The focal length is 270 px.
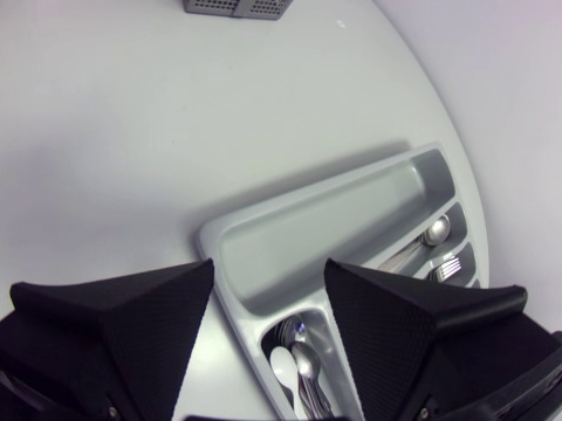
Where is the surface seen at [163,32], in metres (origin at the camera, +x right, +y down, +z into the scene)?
(-0.135, -0.204, 0.234)

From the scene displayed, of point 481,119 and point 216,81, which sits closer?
point 216,81

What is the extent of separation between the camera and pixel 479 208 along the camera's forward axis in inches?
19.82

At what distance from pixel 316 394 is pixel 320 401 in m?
0.012

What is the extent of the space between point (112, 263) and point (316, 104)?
0.282 meters

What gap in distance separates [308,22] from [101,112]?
0.347 metres

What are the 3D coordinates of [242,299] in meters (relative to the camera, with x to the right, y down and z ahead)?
(-0.032, 0.076, 0.216)

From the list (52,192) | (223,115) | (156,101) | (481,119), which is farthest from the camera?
(481,119)

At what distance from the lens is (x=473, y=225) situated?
0.467m

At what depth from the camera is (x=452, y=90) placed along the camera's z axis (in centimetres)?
51.3

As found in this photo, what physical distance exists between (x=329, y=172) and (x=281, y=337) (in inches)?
7.17

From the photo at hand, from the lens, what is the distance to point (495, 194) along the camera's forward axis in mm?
511

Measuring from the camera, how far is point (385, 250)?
242 mm

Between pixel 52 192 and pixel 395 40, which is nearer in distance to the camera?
pixel 52 192

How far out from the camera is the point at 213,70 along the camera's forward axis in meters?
0.253

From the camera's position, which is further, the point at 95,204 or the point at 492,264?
the point at 492,264

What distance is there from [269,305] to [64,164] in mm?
211

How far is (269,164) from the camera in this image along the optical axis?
0.260m

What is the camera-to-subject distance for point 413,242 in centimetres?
33.1

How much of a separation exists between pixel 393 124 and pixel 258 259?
312 mm

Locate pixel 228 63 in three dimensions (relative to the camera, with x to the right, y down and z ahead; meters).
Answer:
(-0.058, -0.166, 0.265)

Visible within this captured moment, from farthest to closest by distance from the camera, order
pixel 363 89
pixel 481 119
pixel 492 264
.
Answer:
pixel 492 264 > pixel 481 119 > pixel 363 89

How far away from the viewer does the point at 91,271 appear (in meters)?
0.165
